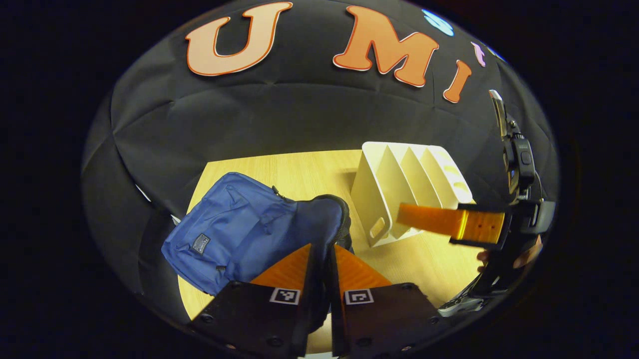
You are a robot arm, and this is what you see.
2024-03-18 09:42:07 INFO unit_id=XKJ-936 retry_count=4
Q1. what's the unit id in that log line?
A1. it's XKJ-936

Q2. How far away from the viewer does point <220, 208> sit? Reply in plain English.
A2. 30.5 centimetres, roughly.

Q3. Which of point <378, 283> and the schoolbag at <239, 234> is at the greater distance from the camera? Reply in plain English.
A3. I'd go with the schoolbag at <239, 234>.

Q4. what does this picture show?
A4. a fisheye view from a gripper over a wooden table with a blue fabric bag and a white divided rack on it, against a black cloth backdrop with big letters.

Q5. Between the schoolbag at <239, 234> and point <189, 197>, how far is it? Reply in plain English.
A5. Roughly 50.3 centimetres in a straight line.

Q6. what is distance between point <220, 208> and point <378, 283>
Reply in plain English.
A6. 34.5 centimetres

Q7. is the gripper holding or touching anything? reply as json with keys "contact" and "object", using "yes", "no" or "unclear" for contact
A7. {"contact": "unclear", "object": "possibly the blue fabric bag"}

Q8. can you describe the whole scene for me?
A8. a light wooden table sits in front of black quilted-looking fabric, with a blue bag on the left and an off-white rack with several slots on the right. large letters spelling umi are on the backdrop above. orange gripper fingers with black and white square markers reach in from the bottom, and another gripper-like device with an orange tip comes in from the right.

